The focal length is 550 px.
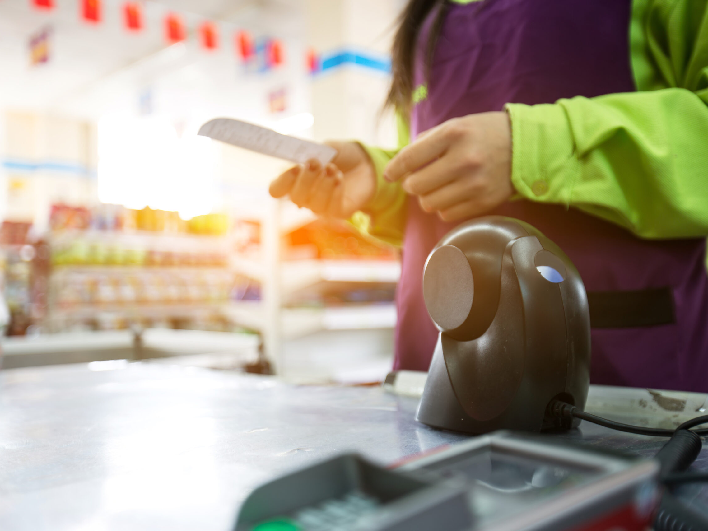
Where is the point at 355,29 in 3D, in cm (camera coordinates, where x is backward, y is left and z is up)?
(-398, -1, 172)

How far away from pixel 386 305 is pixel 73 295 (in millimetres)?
2197

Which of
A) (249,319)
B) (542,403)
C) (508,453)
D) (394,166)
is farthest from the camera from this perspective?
(249,319)

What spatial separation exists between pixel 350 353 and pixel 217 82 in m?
5.61

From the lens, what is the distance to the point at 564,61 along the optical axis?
77 centimetres

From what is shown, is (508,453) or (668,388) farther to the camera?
(668,388)

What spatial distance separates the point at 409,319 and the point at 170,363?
1.42 metres

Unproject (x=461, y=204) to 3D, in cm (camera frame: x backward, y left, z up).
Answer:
(-67, -13, 8)

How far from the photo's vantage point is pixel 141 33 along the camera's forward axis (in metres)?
6.02

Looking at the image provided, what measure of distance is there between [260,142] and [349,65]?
11.6 feet

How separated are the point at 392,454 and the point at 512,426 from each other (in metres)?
0.11

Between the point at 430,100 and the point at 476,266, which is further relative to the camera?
the point at 430,100

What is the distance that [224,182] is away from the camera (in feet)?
35.7

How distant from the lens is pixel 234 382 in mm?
905

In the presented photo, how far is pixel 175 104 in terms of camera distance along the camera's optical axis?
27.0ft

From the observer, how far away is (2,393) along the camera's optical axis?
0.86 m

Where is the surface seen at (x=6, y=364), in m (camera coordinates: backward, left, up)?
(-2.13, 1.37, -0.39)

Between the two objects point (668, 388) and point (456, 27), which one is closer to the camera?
point (668, 388)

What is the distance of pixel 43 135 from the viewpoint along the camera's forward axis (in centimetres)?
877

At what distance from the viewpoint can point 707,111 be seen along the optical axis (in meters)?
0.60

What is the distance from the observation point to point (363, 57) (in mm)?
3993

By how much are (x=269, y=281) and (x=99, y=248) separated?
5.72 ft

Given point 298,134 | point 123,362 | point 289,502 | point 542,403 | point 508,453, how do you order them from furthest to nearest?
point 298,134
point 123,362
point 542,403
point 508,453
point 289,502
